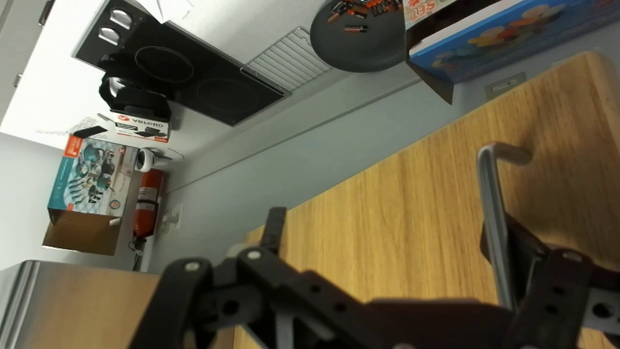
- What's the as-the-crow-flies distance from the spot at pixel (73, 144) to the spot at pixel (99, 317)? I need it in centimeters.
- Roughly 133.8 centimeters.
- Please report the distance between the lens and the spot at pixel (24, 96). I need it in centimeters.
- Roughly 119.7 centimeters.
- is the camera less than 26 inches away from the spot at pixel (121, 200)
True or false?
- False.
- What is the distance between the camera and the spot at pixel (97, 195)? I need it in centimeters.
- Roughly 144.7 centimeters.
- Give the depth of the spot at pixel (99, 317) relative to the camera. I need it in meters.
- Roughly 0.368 meters.
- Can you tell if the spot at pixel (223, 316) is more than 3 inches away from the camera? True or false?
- True.
